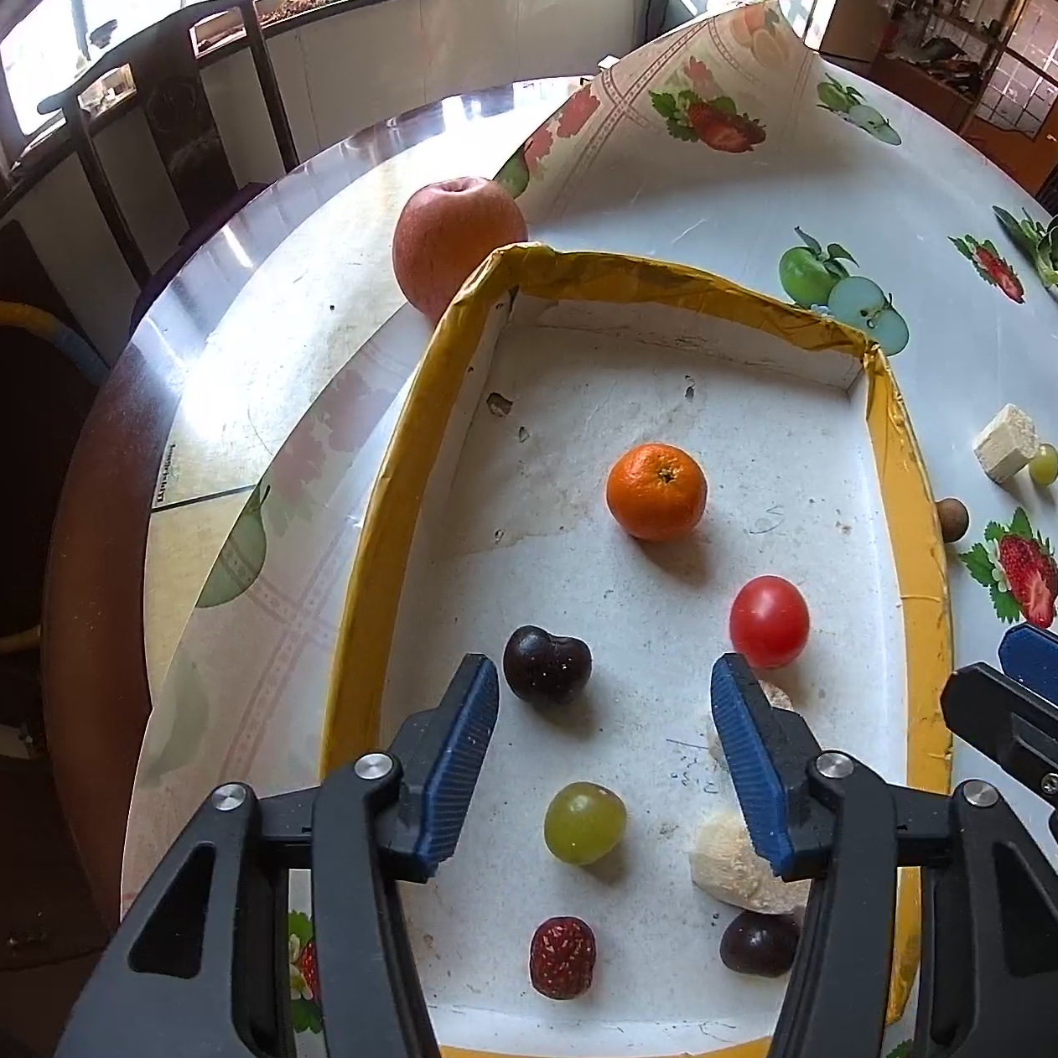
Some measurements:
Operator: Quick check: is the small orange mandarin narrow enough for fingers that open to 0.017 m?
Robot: no
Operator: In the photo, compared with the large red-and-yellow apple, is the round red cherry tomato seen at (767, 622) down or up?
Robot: down
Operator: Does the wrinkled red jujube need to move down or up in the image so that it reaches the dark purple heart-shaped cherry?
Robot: up
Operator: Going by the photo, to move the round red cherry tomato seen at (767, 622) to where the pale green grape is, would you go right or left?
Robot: left
